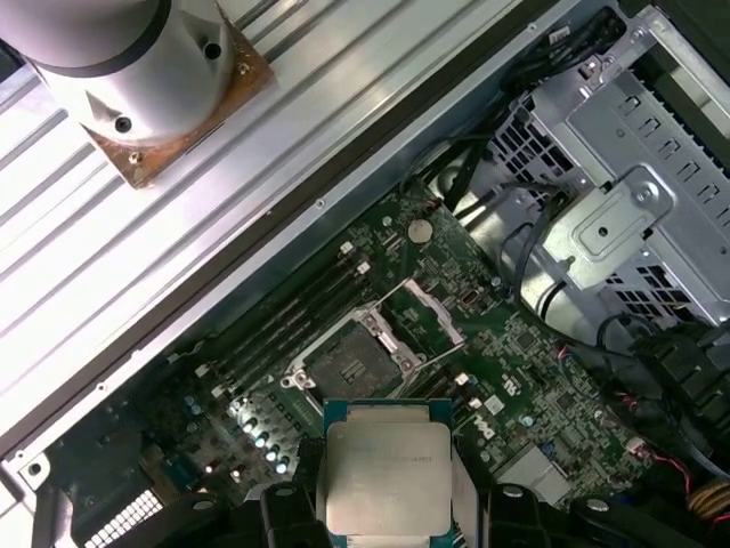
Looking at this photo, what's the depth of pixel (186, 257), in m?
0.393 m
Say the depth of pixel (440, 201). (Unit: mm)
356 mm
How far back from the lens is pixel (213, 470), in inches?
14.1 in
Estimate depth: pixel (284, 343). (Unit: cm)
36.4 cm
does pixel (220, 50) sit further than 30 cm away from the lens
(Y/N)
Y
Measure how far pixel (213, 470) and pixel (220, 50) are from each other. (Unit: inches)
13.4 in
